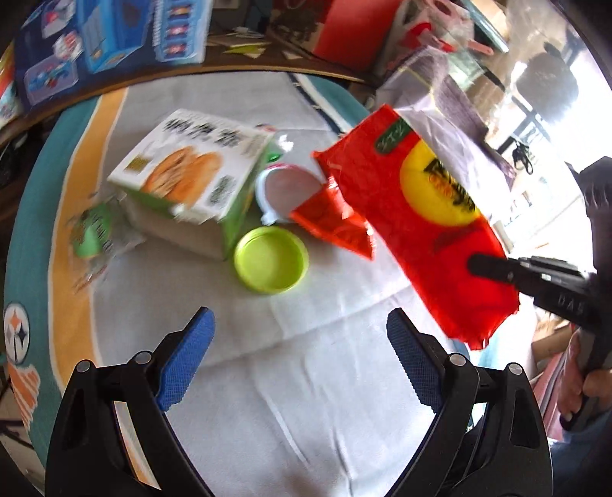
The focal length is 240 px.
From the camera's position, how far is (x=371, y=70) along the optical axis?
52.2 centimetres

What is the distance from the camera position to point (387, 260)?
8.98 inches

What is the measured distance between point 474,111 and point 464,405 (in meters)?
0.868

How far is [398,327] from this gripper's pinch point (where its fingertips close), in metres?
0.057

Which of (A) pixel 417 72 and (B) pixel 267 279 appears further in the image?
(A) pixel 417 72

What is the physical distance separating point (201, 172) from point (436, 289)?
20.0cm

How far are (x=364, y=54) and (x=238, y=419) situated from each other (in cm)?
76.3

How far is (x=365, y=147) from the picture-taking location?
171mm

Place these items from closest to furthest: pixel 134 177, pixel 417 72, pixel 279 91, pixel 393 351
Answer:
1. pixel 134 177
2. pixel 393 351
3. pixel 279 91
4. pixel 417 72

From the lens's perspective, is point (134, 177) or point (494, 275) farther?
point (494, 275)

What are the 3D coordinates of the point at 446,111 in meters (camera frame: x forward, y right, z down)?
(0.546, 0.469, -0.436)

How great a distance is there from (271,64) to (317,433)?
0.569 metres

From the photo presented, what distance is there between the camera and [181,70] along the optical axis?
0.292 m

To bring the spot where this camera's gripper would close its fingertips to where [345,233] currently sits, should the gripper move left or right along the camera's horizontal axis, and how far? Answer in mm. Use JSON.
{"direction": "right", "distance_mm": 40}

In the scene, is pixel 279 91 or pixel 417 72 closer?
pixel 279 91

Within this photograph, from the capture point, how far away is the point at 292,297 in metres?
0.182

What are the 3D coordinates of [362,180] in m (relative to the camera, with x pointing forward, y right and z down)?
(0.178, 0.050, -0.054)

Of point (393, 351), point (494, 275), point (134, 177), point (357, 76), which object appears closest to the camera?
point (134, 177)

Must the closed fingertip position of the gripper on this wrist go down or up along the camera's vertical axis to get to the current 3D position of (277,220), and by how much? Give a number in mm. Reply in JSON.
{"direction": "up", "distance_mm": 58}

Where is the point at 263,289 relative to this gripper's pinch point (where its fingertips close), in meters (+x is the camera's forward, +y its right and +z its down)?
(0.041, -0.026, -0.004)

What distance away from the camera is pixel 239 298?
17.0cm

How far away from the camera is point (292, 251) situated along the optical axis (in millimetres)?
197

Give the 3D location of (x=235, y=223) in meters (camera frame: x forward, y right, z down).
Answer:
(0.164, -0.045, -0.018)

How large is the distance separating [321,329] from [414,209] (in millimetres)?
119

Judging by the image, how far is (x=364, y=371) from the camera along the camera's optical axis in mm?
168

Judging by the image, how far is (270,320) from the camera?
0.169 meters

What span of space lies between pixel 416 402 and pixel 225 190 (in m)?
0.236
